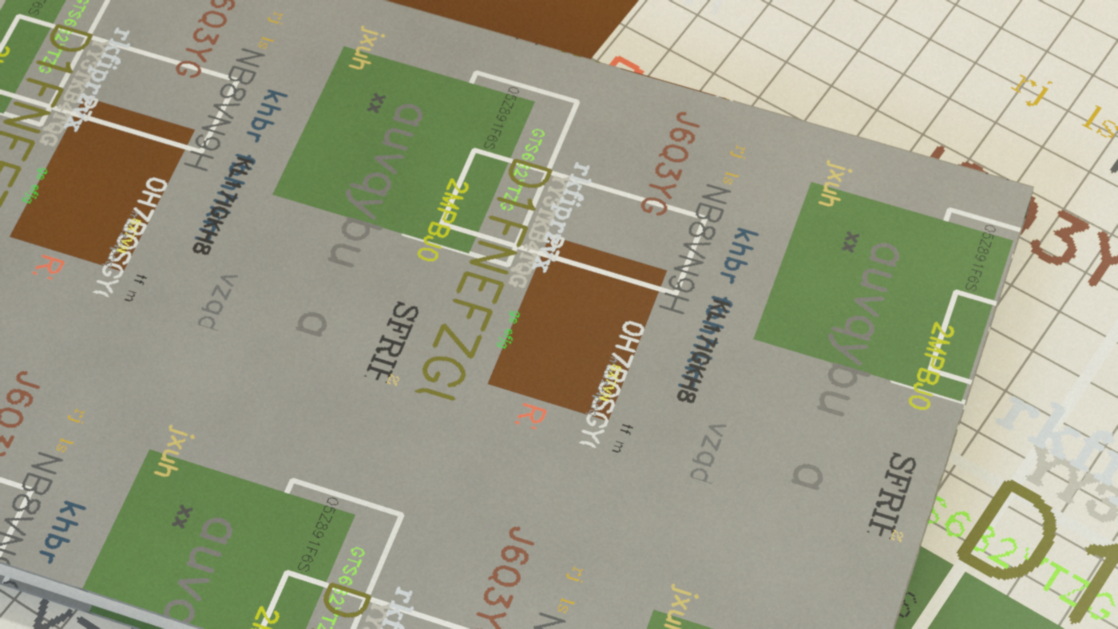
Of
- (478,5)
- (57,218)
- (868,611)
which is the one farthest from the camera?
(478,5)

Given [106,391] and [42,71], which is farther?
[42,71]

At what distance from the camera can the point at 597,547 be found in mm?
553

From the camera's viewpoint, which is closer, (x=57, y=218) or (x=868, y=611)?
(x=868, y=611)

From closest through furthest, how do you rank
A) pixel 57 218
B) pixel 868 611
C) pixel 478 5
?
pixel 868 611, pixel 57 218, pixel 478 5

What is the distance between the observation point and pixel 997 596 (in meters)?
0.561

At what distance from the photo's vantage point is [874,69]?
2.051 feet

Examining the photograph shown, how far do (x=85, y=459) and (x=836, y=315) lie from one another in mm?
148

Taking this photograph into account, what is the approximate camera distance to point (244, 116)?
604 mm

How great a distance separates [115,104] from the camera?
0.605m

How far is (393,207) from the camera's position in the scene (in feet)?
1.945

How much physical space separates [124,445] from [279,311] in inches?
1.62

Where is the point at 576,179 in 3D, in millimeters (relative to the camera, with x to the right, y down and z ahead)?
(4, -27, 597)

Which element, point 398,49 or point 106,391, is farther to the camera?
point 398,49

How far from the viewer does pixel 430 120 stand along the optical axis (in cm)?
60.4

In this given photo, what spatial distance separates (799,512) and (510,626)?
0.059m

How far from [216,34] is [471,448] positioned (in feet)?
0.368

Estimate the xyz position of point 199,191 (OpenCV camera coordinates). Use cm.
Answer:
(-7.2, -2.5, 59.4)

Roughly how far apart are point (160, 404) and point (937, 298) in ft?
0.504

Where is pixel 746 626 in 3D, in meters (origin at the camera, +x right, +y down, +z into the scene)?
(0.035, 0.058, 0.545)

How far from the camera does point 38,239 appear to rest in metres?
0.588

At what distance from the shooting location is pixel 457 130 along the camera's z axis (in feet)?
1.977

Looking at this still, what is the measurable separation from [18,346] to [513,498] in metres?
0.102
